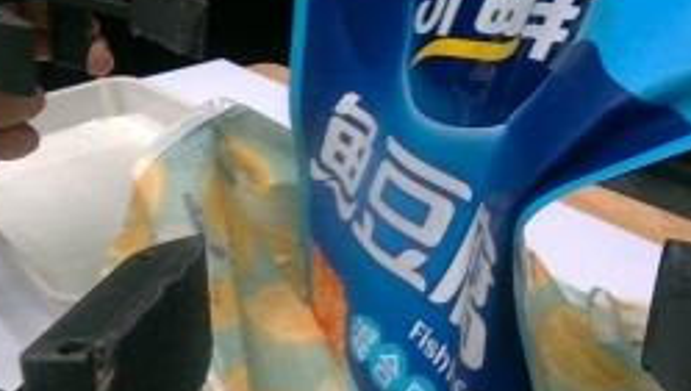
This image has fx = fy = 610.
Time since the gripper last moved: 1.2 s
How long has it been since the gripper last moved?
It has been 1.2 s since the gripper last moved.
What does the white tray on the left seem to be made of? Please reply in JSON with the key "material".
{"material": "plastic"}
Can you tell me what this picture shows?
A blue food package with large white Chinese characters stands in front of a pale green fruit-print item, with a white tray to the left and dark gripper jaws at the edges.
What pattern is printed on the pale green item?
Yellow-orange citrus fruit
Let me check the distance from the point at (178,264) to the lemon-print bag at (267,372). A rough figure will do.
Around 137 mm, point to point.
